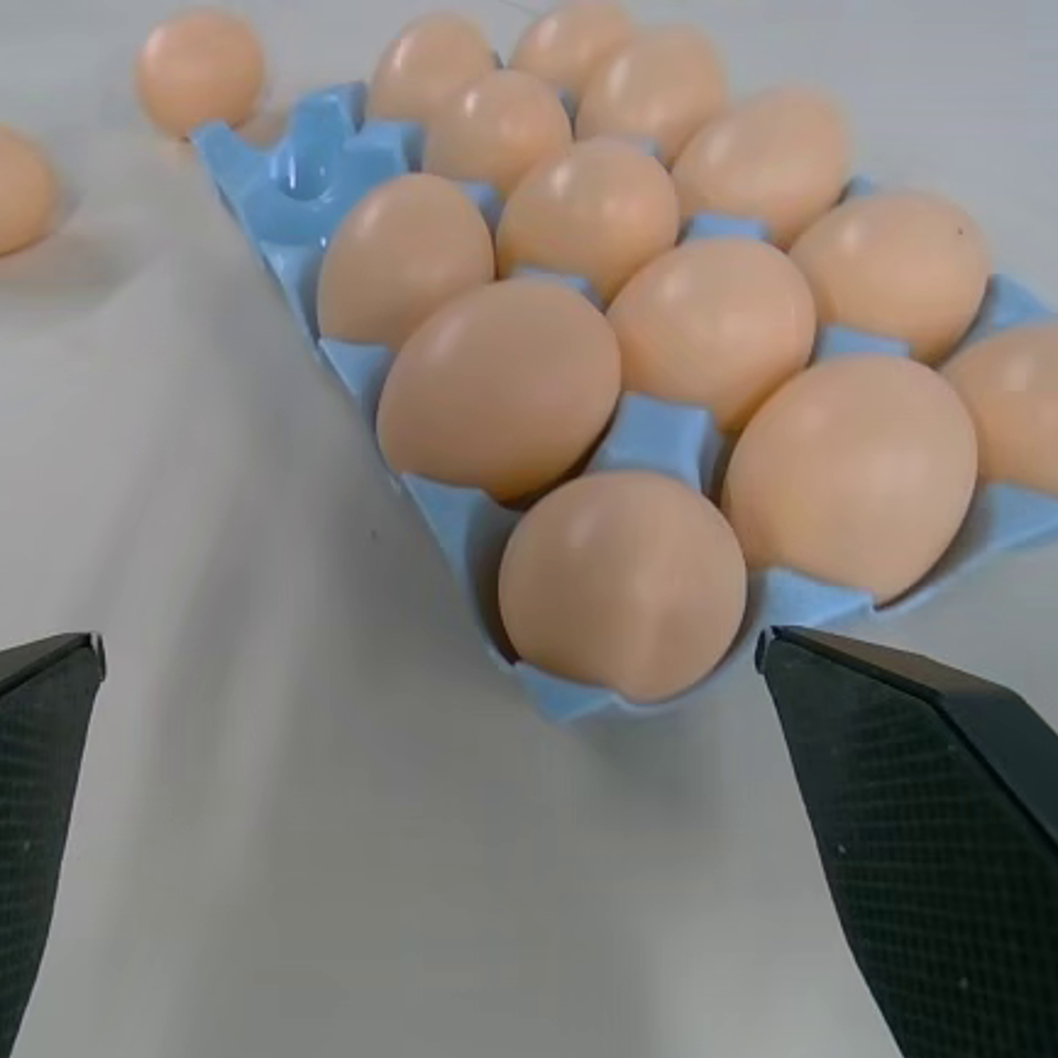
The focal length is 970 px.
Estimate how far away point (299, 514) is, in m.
0.224
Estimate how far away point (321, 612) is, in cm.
20.4
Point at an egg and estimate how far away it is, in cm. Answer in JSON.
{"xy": [502, 389], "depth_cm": 18.5}
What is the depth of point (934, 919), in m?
0.072
